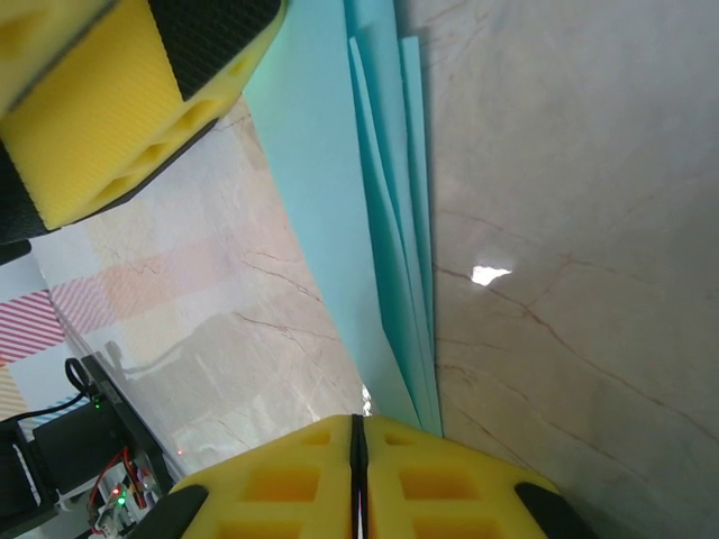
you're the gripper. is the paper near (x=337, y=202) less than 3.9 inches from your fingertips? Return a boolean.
True
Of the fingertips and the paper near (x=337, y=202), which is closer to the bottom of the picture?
The fingertips
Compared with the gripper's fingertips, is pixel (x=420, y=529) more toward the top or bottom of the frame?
Bottom
